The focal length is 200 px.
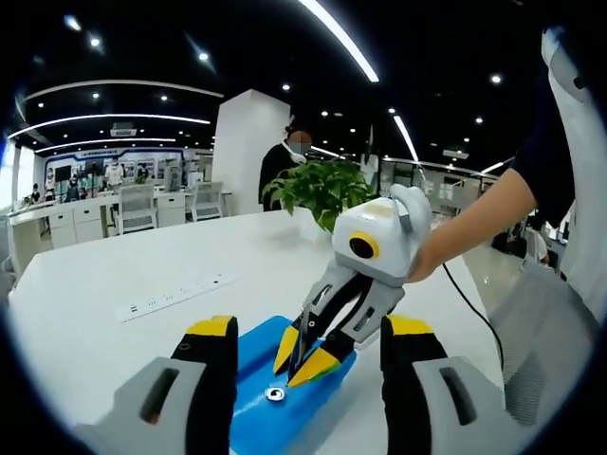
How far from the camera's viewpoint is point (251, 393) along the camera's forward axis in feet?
0.53

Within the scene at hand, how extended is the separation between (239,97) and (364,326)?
3873 millimetres

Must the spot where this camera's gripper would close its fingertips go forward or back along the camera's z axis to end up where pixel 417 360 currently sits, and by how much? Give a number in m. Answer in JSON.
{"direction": "back", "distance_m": 0.057}

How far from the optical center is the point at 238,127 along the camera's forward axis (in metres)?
2.92

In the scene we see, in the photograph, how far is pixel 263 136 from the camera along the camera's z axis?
3119mm

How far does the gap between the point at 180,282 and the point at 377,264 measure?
16.18 inches

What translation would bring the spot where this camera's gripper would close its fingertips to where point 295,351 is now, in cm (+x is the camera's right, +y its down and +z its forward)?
(-1.4, 4.5, 3.0)

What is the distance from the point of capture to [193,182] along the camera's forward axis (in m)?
3.02

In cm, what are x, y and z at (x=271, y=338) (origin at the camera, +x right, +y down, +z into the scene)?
(-4.8, 14.8, 23.5)

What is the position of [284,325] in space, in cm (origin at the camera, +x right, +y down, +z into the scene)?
(-3.1, 12.9, 24.0)

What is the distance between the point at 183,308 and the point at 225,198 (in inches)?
111.15

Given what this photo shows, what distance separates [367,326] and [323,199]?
554 mm

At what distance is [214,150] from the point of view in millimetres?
3320

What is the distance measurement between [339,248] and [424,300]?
0.34 meters

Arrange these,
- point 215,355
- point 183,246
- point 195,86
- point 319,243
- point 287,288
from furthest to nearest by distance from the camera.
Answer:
point 195,86 > point 319,243 > point 183,246 > point 287,288 > point 215,355

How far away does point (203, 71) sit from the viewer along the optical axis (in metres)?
2.20

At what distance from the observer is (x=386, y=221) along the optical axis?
0.14m

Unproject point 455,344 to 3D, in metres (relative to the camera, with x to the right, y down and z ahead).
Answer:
(0.255, 0.201, 0.228)

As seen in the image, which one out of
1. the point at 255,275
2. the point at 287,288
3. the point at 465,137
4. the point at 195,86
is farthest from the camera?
the point at 465,137

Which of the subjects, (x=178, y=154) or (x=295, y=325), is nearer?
(x=295, y=325)

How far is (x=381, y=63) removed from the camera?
205.7cm

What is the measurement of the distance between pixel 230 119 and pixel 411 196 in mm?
3748

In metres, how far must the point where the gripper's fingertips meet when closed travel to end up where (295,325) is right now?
0.06

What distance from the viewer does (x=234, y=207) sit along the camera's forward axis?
3037 millimetres

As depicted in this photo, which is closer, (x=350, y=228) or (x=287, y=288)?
(x=350, y=228)

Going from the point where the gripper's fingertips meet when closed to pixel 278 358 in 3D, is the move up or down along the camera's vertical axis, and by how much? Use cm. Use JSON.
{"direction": "down", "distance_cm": 5.6}

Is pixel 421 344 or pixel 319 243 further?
pixel 319 243
